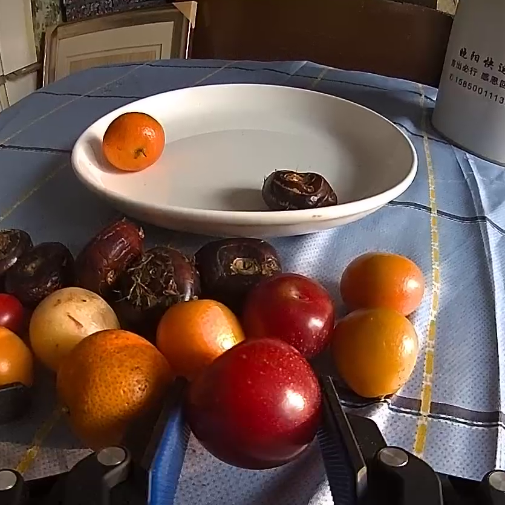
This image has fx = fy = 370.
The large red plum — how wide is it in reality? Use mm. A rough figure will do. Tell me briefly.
The large red plum measures 39 millimeters across.
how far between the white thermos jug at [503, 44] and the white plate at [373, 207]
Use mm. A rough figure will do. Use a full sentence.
The segment joining the white thermos jug and the white plate has a length of 282 millimeters.
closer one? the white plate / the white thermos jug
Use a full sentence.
Measured from the camera, the closer of the white plate and the white thermos jug is the white plate.
